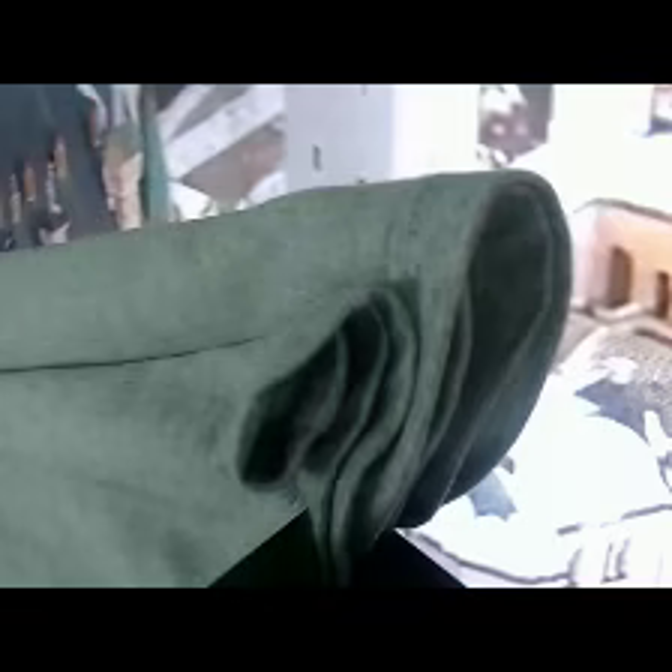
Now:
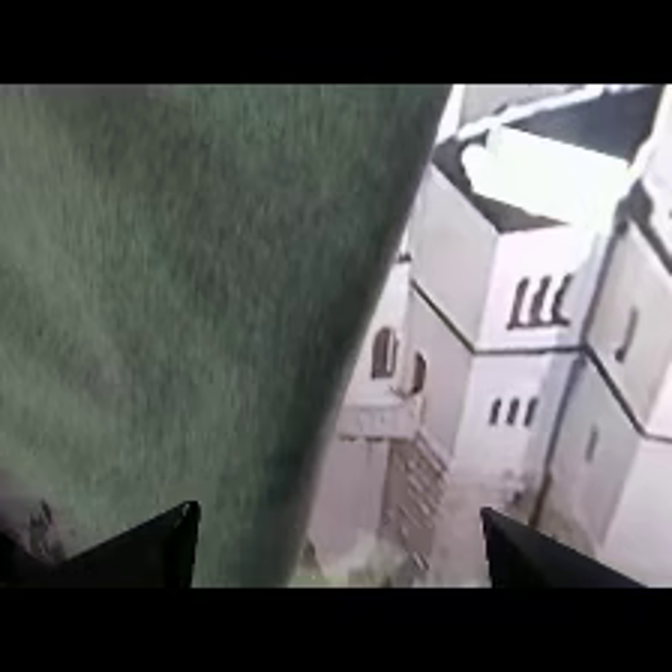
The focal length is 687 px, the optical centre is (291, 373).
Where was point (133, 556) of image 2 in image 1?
on the gripper
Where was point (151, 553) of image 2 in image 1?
on the gripper
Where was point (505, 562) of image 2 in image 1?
on the gripper
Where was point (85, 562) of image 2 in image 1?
on the gripper
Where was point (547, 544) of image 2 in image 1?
on the gripper
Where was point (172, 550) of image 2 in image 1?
on the gripper
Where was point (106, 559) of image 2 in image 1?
on the gripper
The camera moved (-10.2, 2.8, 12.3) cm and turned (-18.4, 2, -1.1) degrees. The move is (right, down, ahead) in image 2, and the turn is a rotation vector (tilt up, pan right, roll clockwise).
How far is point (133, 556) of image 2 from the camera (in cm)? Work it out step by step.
Same point in image 1: it moves with the camera, so can't triangulate
Depth by eye ≈ 15.3 cm
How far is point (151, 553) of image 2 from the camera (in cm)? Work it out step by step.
Same point in image 1: it moves with the camera, so can't triangulate
Depth by eye ≈ 15.9 cm
